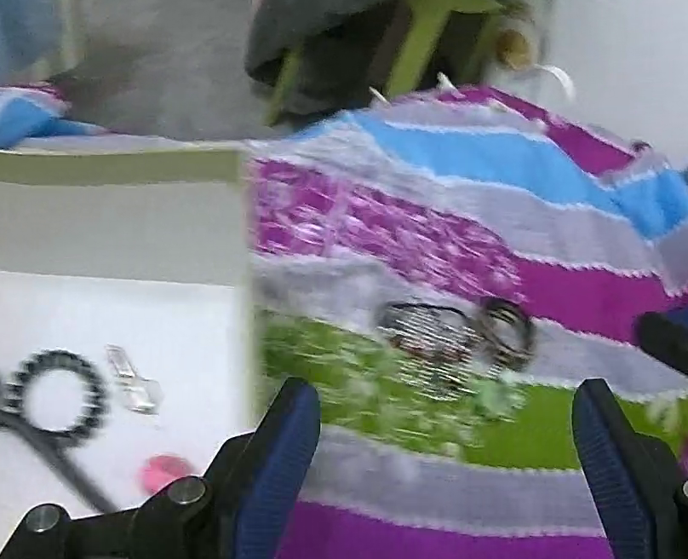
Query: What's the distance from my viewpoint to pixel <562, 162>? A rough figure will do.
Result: 42 centimetres
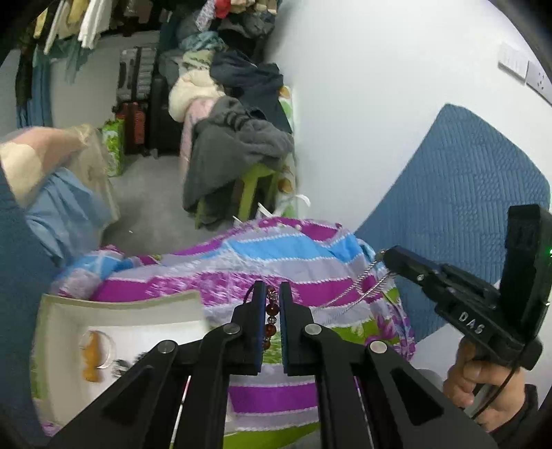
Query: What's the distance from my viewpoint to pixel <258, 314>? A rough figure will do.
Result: 9 centimetres
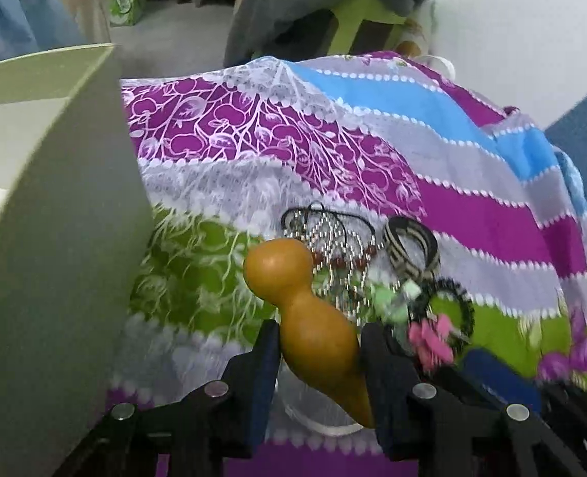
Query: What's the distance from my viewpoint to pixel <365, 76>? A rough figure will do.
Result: 28 centimetres
